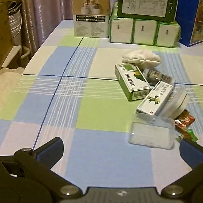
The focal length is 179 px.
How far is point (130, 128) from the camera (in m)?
0.354
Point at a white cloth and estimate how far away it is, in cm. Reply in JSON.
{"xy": [141, 58], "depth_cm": 46.5}
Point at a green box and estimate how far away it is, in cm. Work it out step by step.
Position in the image: (131, 83)
Opposite edges: (120, 86), (142, 75)
Size in the image = sqrt((142 - 120)^2 + (86 - 75)^2) = 25 px
Physical size: about 6.2 cm
Distance from the camera = focal length * physical size / size in the image = 179 * 6.2 / 25 = 44.4 cm
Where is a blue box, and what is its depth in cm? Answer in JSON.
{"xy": [200, 18], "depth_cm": 59.8}
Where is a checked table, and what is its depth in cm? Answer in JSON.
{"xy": [36, 109], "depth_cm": 37.0}
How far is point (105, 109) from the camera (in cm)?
38.8
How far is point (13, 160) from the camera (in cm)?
8.0
